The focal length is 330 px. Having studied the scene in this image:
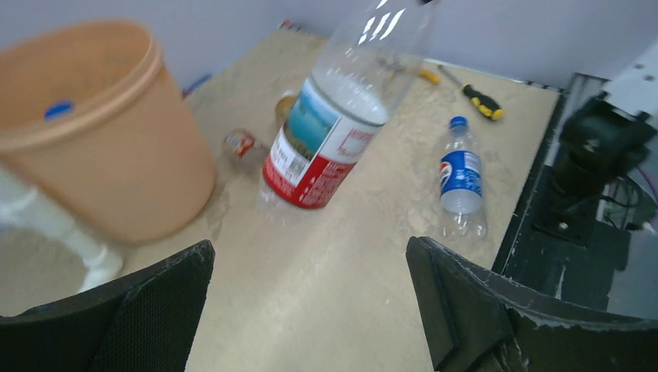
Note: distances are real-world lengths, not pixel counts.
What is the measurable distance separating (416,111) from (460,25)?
0.774ft

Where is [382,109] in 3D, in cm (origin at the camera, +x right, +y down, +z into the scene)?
(3.2, -5.2, 21.9)

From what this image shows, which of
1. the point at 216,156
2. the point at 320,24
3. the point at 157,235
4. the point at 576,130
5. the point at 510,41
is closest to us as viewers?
the point at 576,130

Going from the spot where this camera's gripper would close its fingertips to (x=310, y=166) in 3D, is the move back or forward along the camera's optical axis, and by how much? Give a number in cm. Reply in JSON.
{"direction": "forward", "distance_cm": 9.4}

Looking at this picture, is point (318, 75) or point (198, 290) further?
point (318, 75)

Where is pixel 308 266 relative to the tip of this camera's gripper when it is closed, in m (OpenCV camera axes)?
(-0.028, 0.083, 0.314)

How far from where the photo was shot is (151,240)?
512 mm

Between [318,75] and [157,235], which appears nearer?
[318,75]

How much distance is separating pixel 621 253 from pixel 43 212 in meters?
0.695

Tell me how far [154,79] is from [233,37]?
1.701ft

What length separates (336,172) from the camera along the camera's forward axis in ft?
0.814

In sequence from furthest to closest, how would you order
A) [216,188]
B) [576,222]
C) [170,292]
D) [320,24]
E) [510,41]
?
[320,24] > [510,41] > [216,188] > [576,222] > [170,292]

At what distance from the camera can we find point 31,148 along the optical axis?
323mm

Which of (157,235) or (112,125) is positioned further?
(157,235)

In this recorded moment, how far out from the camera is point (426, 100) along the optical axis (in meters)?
0.654

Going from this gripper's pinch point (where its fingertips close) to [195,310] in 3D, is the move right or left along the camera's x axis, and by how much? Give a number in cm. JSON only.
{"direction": "left", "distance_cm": 4.3}

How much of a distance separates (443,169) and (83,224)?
0.525 m

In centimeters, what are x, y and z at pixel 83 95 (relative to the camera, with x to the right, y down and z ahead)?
(-38.3, -14.2, 50.3)

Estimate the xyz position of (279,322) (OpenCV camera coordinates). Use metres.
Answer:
(-0.069, 0.168, 0.420)

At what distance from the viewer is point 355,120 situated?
8.59 inches

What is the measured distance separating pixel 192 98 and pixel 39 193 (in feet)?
1.415

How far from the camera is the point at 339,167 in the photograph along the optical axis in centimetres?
24.5

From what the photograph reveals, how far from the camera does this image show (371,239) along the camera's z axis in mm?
479

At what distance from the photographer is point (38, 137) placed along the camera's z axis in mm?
318

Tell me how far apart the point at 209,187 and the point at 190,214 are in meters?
0.053

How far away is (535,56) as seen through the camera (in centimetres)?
66.2

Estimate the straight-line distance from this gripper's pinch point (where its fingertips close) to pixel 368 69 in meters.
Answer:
0.119
